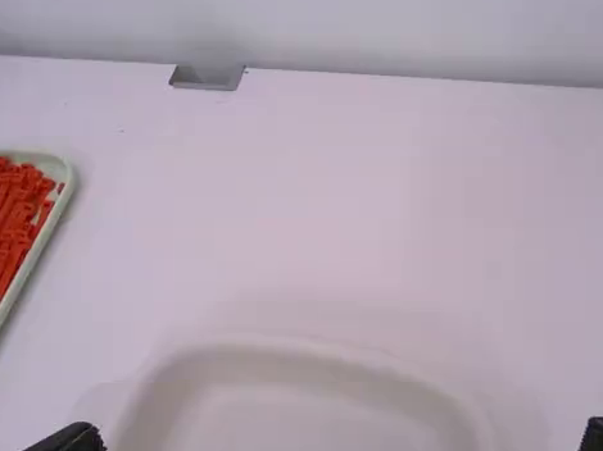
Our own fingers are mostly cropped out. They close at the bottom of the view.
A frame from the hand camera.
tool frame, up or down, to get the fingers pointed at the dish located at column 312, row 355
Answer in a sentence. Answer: You'd move down.
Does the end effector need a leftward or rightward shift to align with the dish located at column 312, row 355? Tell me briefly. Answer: Easy: left.
